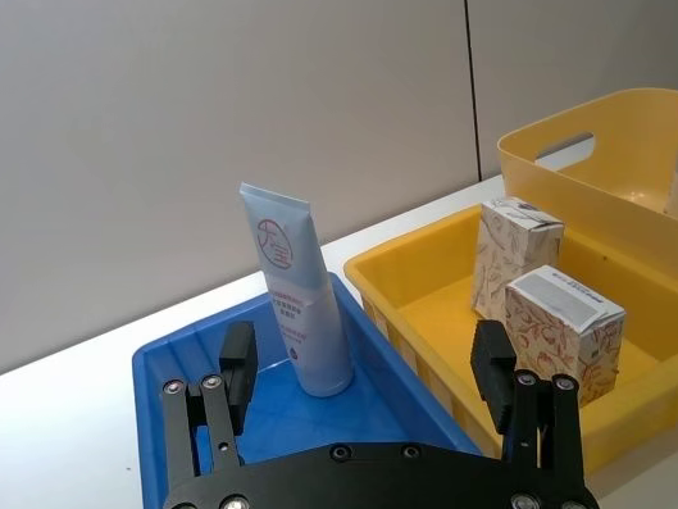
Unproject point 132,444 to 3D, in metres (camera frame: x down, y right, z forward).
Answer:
(0.157, -0.171, 0.413)

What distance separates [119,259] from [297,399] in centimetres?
24.2

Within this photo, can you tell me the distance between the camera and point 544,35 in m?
0.599

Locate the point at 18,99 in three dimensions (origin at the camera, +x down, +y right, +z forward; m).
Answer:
(-0.124, -0.256, 0.409)

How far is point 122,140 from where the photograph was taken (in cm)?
45.7

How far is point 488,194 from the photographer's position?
2.083ft

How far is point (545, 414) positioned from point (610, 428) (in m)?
0.148

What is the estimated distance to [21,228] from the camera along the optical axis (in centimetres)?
45.4

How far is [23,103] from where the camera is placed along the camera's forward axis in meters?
0.411

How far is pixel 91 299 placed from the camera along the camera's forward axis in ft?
1.694

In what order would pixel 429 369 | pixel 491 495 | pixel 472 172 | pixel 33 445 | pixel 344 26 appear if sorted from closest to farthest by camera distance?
pixel 491 495, pixel 429 369, pixel 33 445, pixel 344 26, pixel 472 172

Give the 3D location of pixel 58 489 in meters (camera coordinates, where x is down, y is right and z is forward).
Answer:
(0.183, -0.218, 0.385)

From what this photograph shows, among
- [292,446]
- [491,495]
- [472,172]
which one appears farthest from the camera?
[472,172]

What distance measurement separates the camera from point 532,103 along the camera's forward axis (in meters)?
0.646

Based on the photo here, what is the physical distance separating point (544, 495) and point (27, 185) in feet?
1.546

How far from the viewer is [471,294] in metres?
0.467

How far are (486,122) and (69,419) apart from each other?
0.562 m

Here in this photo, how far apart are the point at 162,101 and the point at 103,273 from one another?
18.2 centimetres

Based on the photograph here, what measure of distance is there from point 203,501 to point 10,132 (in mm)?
419

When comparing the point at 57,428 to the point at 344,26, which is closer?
the point at 57,428

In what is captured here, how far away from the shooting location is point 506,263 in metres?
0.388

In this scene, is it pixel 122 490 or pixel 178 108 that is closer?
pixel 122 490

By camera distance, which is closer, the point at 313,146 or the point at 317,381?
the point at 317,381
